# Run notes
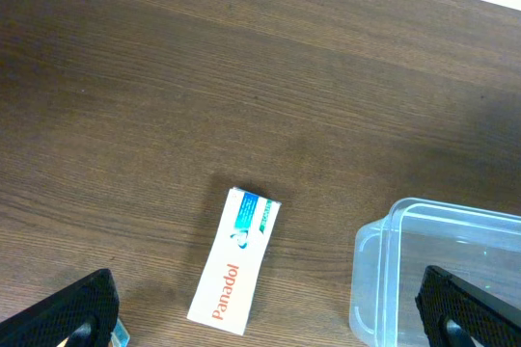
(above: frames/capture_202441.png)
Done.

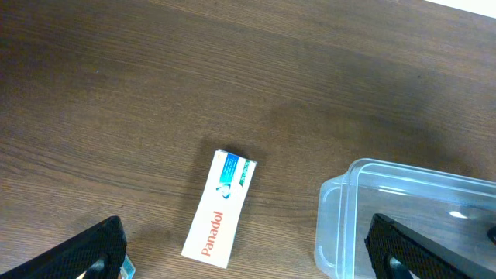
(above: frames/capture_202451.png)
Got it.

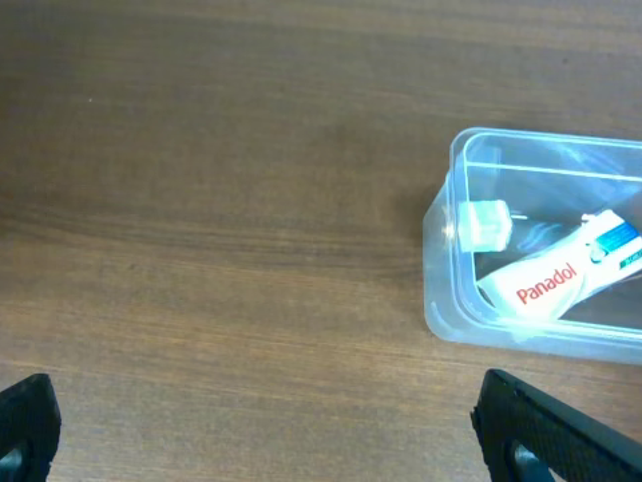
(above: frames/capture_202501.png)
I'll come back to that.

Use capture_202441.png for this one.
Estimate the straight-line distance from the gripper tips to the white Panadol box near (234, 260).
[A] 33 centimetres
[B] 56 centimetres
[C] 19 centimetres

C

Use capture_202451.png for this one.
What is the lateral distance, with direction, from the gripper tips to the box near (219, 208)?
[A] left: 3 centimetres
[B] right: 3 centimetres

A

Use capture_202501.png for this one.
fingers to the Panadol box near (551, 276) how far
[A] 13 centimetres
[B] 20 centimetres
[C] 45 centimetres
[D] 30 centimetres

D

